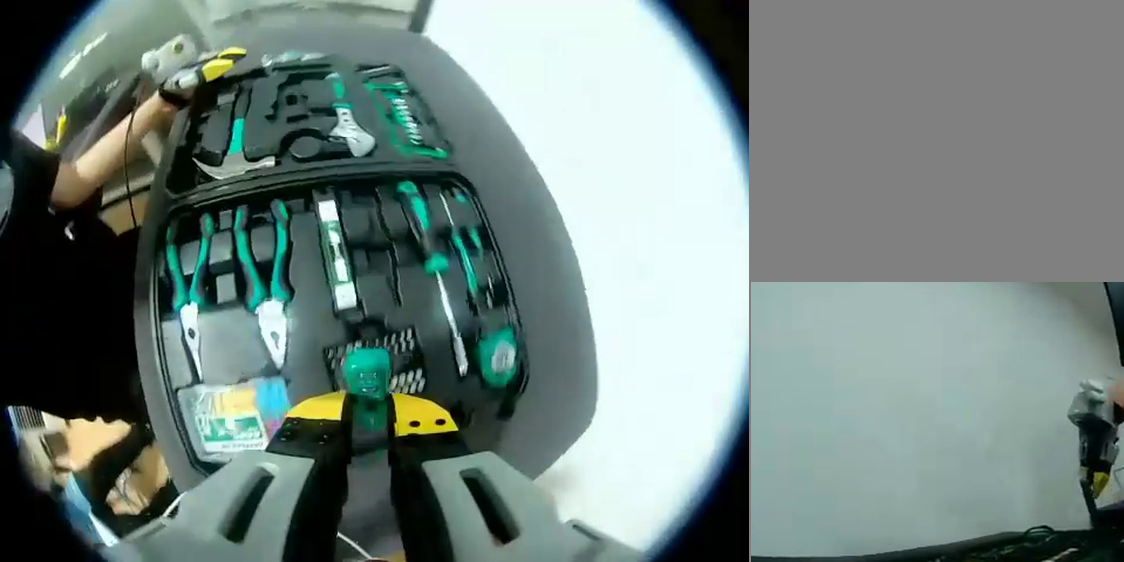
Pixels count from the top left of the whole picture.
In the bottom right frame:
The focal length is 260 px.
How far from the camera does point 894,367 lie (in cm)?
80.4

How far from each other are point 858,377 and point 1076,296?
7.489ft

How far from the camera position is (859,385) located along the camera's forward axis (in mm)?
725

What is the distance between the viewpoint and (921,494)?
29.00 inches

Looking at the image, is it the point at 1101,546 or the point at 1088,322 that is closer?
the point at 1101,546

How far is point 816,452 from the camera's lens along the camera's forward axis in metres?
0.614

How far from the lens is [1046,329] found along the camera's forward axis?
4.678 feet

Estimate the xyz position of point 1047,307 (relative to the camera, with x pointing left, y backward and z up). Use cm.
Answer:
(-74.1, -155.0, 78.7)

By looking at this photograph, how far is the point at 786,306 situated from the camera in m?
0.662

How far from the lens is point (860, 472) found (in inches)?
26.02

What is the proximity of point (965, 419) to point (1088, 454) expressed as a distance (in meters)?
0.502

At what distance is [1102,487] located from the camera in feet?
1.308

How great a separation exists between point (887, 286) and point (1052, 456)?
0.995 meters

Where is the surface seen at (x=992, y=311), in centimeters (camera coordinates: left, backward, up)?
(-27.0, -118.0, 54.0)

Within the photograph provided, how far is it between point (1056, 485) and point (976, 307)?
87.8cm

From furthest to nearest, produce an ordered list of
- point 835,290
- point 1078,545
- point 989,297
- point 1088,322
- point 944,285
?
point 1088,322
point 989,297
point 944,285
point 835,290
point 1078,545

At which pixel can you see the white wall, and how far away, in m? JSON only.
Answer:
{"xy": [868, 369], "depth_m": 0.754}

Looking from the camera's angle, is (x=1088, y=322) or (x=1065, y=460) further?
(x=1088, y=322)
